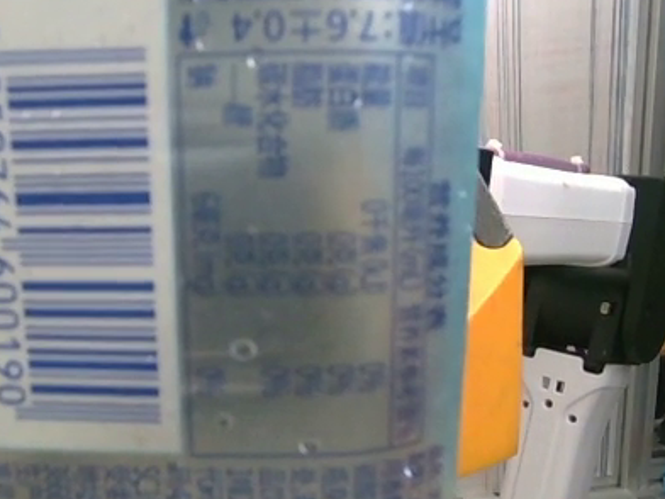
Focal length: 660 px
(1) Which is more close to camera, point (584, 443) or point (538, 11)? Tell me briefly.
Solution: Checking point (584, 443) against point (538, 11), the one with less depth is point (584, 443).
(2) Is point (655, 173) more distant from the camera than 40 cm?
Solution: Yes
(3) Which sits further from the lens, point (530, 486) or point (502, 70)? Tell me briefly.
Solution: Of point (502, 70) and point (530, 486), the one farther from the camera is point (502, 70).
